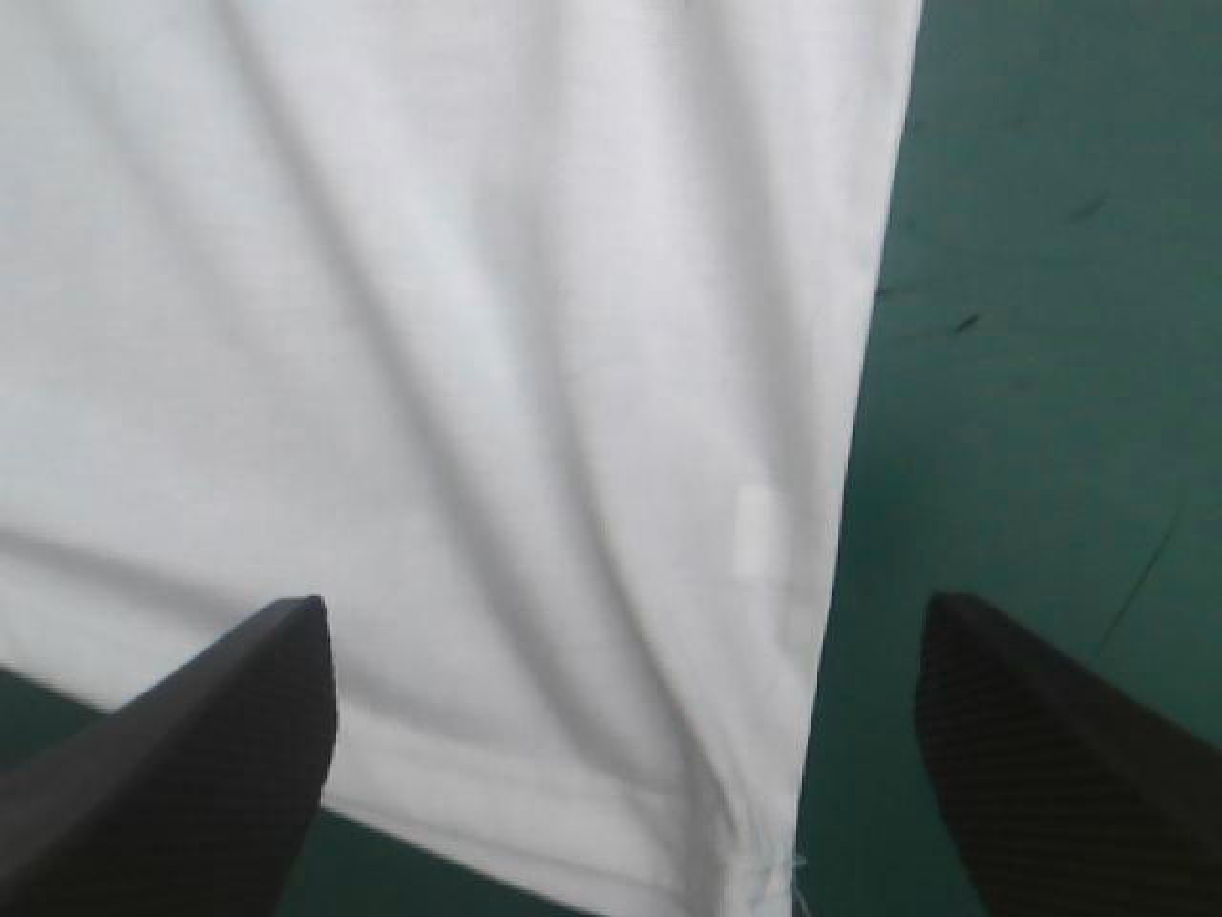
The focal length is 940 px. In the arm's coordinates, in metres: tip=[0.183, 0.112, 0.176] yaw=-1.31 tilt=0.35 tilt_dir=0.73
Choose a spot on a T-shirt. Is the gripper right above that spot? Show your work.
T-shirt: at (447, 316)
Going straight down, the gripper lands at: (680, 535)
Gap right in the image ≈ -0.055 m
Gap up in the image ≈ 0.049 m
Image right, in the arm's axes = (cos(yaw), sin(yaw)) = (cos(-1.31), sin(-1.31)) = (0.258, -0.966)
Image up, in the arm's axes = (-sin(yaw), cos(yaw)) = (0.966, 0.258)
Move = gap right × image right + gap up × image up = -0.055 × (0.258, -0.966) + 0.049 × (0.966, 0.258) = (0.033, 0.066) m
New position = tip + move = (0.183, 0.112) + (0.033, 0.066) = (0.216, 0.178) m
Length of the move = √(0.033² + 0.066²) = 0.074 m
Lined up (within 0.02 m)? 0.074 ≥ 0.02, so no
